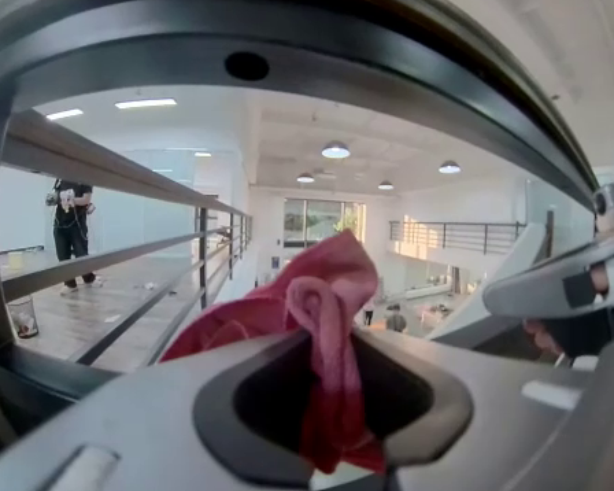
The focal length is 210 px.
Operator: How far does the surface at <462, 253> lie from the point of view of this shot?
Robot: 4.84 m
Operator: Checking: how far is the surface at <463, 240> from the surface at <136, 233>?
Robot: 7.98 m
Operator: camera distance: the surface at <136, 233> less than the surface at <258, 195>? (Y/N)
Robot: Y
Operator: Would you say the surface at <472, 225> is behind the surface at <440, 222>, depth-wise, from the camera's view? (Y/N)
Robot: N
Operator: What's the distance to the surface at <463, 240> from the camera position?
Robot: 4.85 m
Operator: How far away from the viewer does the surface at <487, 192> sit?
Robot: 4.22 m
